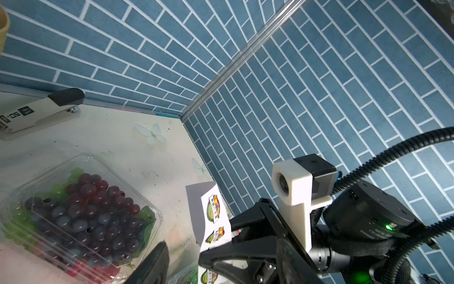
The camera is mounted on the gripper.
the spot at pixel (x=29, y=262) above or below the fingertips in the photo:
below
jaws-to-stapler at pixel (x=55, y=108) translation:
325 mm left, then 19 mm up, then 253 mm forward
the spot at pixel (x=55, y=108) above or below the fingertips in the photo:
above
